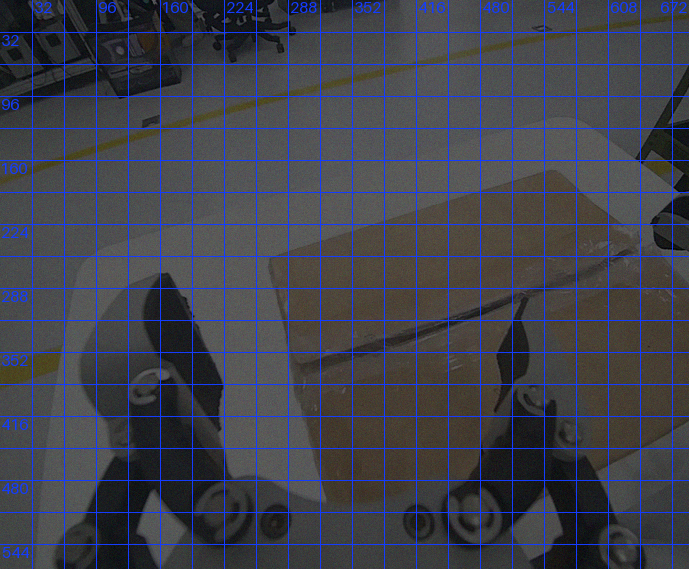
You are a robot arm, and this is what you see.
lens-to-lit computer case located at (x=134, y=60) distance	90.9 inches.
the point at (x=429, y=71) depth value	87.7 inches.
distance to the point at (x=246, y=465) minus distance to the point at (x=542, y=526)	2.5 inches.
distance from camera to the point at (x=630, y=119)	67.3 inches.
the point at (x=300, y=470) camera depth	14.1 inches.
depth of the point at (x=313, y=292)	11.0 inches.
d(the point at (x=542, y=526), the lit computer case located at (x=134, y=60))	125.5 inches.
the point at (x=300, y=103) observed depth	83.4 inches.
